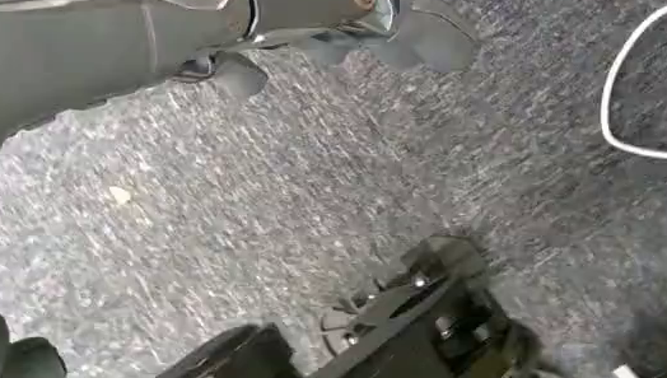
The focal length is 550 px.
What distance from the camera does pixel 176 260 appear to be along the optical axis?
2.351 feet

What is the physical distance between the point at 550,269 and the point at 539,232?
1.72 inches

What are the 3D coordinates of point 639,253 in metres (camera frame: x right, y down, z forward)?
(0.334, 0.071, 0.595)

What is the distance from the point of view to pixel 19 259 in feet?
2.490

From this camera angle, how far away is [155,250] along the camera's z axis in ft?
2.367

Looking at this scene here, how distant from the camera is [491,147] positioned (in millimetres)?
626

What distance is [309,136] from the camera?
2.203ft

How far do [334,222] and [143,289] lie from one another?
27.8 cm

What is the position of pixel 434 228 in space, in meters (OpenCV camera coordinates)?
(0.119, 0.047, 0.646)

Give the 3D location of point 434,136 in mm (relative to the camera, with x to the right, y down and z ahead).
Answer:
(117, -61, 640)

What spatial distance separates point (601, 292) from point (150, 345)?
0.567 meters

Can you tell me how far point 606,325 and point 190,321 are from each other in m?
0.506

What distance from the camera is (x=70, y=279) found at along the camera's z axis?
74.7 cm

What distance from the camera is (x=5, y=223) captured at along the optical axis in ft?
2.491

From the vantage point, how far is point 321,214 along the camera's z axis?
26.59 inches

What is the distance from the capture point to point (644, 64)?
58.5 centimetres

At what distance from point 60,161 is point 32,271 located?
164 millimetres

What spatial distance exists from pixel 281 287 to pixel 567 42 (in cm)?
43.8
